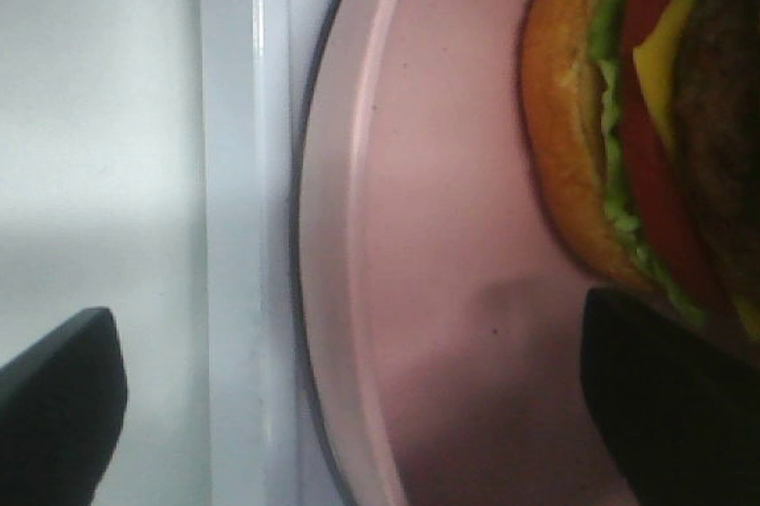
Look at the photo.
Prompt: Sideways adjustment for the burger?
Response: 5.8 centimeters right

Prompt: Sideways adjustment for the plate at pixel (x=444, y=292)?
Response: 2.0 centimeters right

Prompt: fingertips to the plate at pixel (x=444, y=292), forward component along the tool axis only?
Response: 4.1 centimeters

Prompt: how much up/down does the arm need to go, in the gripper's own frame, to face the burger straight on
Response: 5.4 centimeters up

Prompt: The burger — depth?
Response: 13.7 centimeters

